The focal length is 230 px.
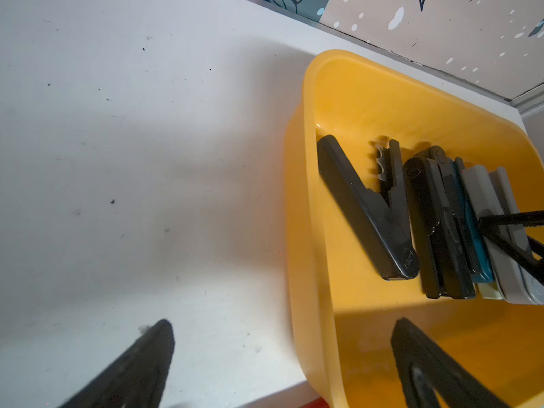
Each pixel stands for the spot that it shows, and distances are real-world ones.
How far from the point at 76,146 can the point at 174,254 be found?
9.1cm

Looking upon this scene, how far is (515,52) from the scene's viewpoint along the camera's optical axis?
398mm

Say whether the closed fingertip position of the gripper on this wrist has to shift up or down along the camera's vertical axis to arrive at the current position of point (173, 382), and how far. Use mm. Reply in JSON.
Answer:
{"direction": "down", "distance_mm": 52}

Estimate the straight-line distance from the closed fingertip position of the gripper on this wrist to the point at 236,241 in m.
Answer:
0.090

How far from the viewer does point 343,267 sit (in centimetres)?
20.6

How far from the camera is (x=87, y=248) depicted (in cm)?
14.3

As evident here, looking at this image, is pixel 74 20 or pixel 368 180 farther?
pixel 368 180

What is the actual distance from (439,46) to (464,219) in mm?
304

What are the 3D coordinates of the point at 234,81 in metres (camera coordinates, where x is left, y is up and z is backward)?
(0.035, 0.107, -0.213)

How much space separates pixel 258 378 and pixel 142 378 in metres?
0.106

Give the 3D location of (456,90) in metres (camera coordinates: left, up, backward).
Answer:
(-0.329, 0.189, -0.388)

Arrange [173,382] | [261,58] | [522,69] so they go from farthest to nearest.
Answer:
[522,69] > [261,58] > [173,382]

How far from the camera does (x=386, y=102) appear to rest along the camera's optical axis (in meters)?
0.214

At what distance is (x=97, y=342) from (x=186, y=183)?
0.336 feet

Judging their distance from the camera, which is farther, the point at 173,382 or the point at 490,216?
the point at 490,216

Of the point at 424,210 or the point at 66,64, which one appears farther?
the point at 424,210

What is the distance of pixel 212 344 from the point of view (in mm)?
155

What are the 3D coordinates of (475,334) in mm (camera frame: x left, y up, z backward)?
(-225, -135, -245)

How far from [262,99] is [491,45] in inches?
17.99

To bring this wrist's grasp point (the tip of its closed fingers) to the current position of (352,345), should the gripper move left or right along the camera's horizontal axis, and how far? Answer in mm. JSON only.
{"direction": "right", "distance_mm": 63}

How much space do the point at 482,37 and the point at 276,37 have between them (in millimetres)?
382

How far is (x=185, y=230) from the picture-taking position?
0.166 m

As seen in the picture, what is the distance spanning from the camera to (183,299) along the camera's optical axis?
0.510 feet

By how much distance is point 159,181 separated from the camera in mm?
168

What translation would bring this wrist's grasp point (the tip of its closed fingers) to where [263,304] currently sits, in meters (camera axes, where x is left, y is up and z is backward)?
(0.011, -0.022, -0.078)

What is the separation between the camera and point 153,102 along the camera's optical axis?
18.0 cm

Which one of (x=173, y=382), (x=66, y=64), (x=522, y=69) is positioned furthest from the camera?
(x=522, y=69)
